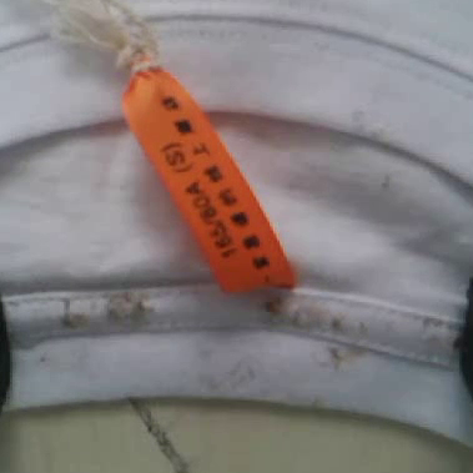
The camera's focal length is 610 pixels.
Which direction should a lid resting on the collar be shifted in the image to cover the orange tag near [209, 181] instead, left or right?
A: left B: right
A
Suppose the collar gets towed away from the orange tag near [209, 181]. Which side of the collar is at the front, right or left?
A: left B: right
B
